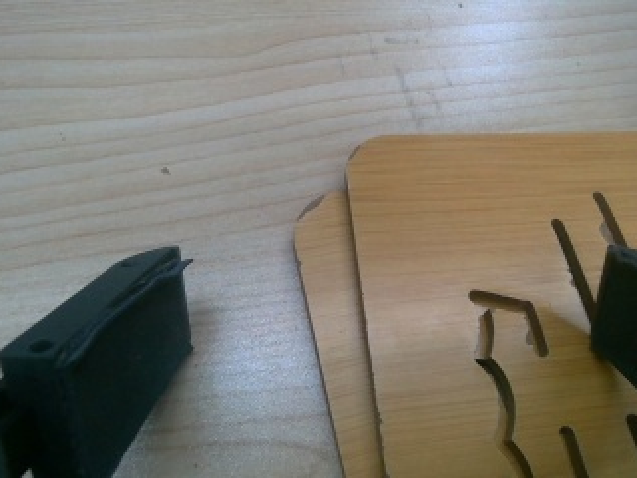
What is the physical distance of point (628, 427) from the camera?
0.281ft

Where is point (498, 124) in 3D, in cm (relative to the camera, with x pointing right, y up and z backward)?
(5.8, 3.7, -13.6)

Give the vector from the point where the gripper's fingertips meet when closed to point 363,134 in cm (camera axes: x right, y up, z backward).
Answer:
(-0.3, 3.9, -1.9)

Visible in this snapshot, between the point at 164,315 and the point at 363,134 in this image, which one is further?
the point at 363,134

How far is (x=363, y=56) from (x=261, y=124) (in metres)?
0.05

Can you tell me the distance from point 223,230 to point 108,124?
5.0 cm

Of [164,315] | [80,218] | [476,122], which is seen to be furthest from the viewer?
[476,122]

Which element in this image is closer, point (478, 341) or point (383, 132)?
point (478, 341)

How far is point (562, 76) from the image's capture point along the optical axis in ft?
0.49

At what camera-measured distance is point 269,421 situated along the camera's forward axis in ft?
0.31

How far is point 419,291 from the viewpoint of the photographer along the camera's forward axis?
0.324 ft

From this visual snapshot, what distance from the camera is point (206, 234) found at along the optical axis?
114mm

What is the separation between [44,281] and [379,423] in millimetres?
84

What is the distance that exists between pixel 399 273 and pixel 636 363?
4.9cm

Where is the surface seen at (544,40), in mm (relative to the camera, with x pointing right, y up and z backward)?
(85, 75, -157)

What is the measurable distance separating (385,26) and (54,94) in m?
0.11

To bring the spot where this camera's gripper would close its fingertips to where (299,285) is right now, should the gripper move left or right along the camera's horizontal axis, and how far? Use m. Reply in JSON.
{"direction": "left", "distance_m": 0.021}

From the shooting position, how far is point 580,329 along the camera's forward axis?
0.10 meters

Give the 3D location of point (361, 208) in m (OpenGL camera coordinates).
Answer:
(0.011, 0.008, -0.109)

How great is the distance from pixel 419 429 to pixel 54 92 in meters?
0.14

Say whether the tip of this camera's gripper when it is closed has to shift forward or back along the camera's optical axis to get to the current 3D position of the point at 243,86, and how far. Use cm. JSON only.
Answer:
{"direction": "forward", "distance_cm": 2.6}

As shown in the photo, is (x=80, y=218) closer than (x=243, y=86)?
Yes

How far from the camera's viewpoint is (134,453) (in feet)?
0.29

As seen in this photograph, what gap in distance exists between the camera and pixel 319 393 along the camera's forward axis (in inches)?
3.79

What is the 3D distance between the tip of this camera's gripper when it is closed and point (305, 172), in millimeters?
35

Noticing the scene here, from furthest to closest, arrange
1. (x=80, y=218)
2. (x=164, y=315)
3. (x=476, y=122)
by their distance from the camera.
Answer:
1. (x=476, y=122)
2. (x=80, y=218)
3. (x=164, y=315)

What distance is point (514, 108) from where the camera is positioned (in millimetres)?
139
